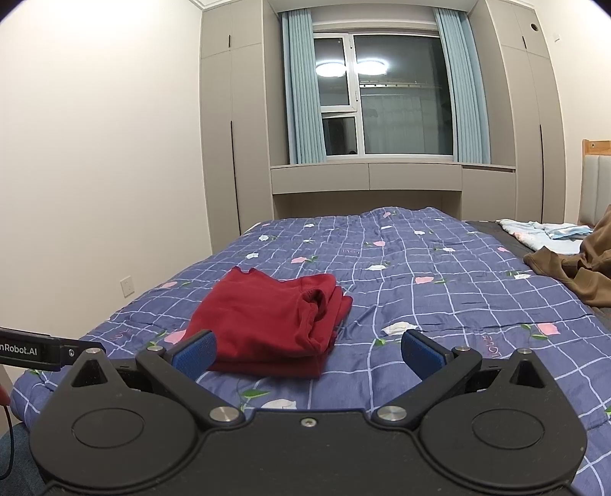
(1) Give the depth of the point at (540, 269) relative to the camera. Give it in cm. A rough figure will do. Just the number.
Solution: 51
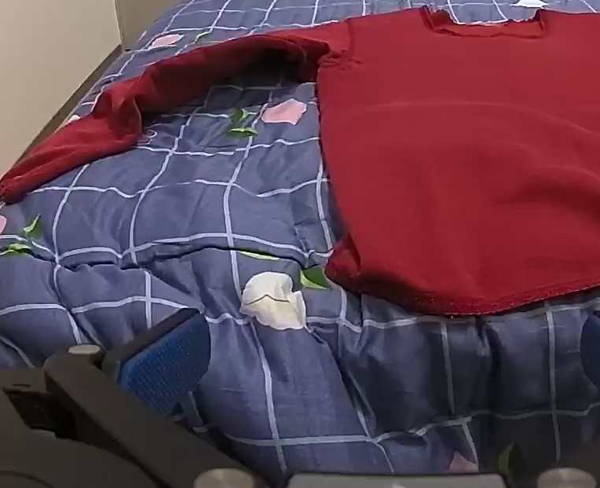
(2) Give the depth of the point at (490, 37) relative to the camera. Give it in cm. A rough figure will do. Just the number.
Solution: 61
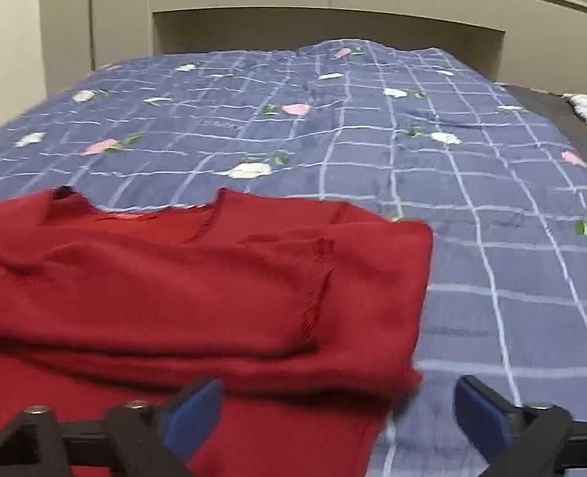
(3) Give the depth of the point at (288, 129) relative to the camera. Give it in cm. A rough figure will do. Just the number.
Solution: 59
